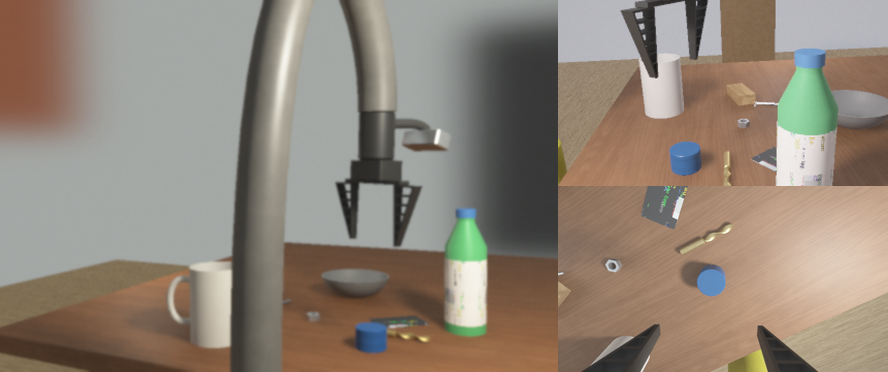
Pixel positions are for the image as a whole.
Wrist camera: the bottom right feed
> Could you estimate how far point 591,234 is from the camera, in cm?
27.6 cm.
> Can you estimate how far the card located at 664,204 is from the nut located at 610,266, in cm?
13.5 cm.
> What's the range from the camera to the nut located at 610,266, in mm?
287 mm.
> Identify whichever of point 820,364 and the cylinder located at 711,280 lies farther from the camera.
Point 820,364.
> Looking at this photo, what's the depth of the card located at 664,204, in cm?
26.1 cm.
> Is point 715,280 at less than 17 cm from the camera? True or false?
False.
